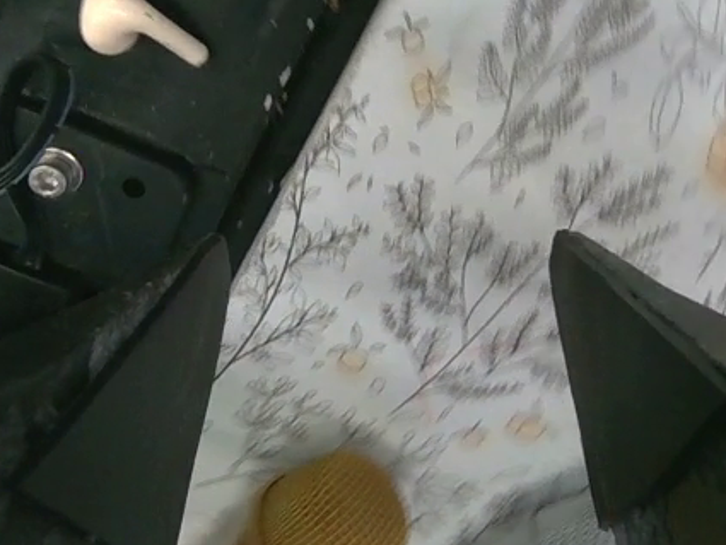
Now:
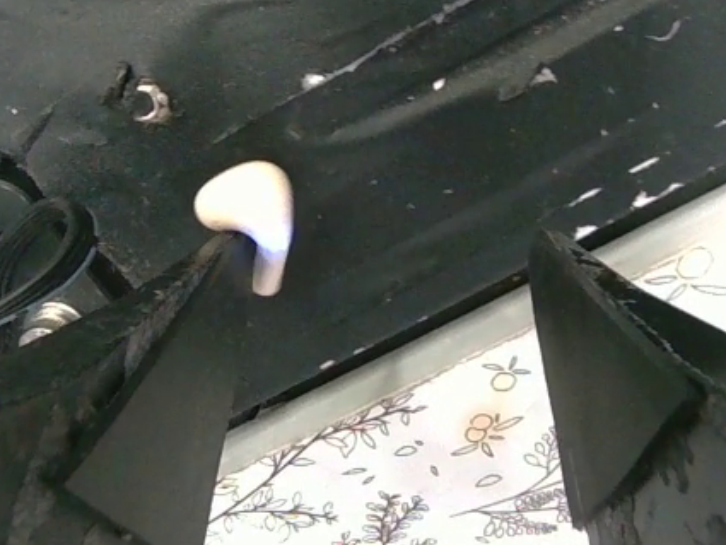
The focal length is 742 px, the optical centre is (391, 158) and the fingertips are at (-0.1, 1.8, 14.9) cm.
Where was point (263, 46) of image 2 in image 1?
out of view
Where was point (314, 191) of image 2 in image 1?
out of view
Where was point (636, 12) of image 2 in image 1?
out of view
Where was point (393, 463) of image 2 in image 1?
[379, 158]
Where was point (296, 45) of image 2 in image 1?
out of view
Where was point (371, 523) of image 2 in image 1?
[399, 218]
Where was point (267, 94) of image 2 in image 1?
out of view
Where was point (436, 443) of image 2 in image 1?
[399, 122]
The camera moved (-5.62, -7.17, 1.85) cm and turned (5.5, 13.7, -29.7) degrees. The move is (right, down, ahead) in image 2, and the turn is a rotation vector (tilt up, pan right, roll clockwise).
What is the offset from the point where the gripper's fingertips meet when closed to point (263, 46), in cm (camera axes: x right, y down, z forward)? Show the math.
Match in image 1: out of view, so can't triangulate
Estimated depth: about 14.3 cm
Right of the camera = (x - centre x) * depth / focal length = (263 - 391) * 14.3 / 742 = -2.5 cm
Down from the camera = (y - centre y) * depth / focal length = (46 - 158) * 14.3 / 742 = -2.2 cm
From the fingertips = (right, down, depth) - fingertips = (-2.5, -2.2, 14.3) - (-0.1, 1.8, 14.9) = (-2.4, -4.0, -0.6) cm
Would closing now pinch that exact spot? no
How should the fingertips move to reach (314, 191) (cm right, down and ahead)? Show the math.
Match in image 1: out of view, so can't triangulate
Estimated depth: about 15.4 cm
Right of the camera = (x - centre x) * depth / focal length = (314 - 391) * 15.4 / 742 = -1.6 cm
Down from the camera = (y - centre y) * depth / focal length = (191 - 158) * 15.4 / 742 = 0.7 cm
From the fingertips = (right, down, depth) - fingertips = (-1.6, 0.7, 15.4) - (-0.1, 1.8, 14.9) = (-1.5, -1.1, 0.5) cm
Would closing now pinch that exact spot? maybe
